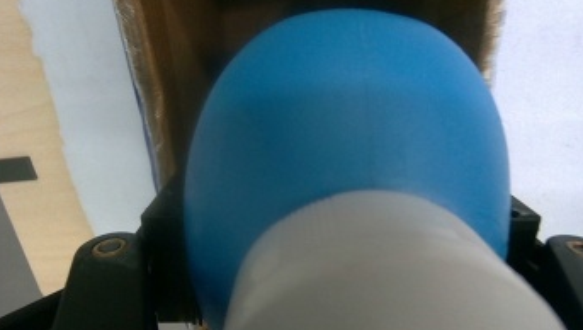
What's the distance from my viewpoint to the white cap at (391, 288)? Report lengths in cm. About 5.4 cm
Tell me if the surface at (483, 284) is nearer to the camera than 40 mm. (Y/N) N
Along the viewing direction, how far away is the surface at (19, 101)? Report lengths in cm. About 28.1 cm
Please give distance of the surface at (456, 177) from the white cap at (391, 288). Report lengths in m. About 0.037 m
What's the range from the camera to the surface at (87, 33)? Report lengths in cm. About 25.5 cm
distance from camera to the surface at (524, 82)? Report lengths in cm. About 26.8 cm
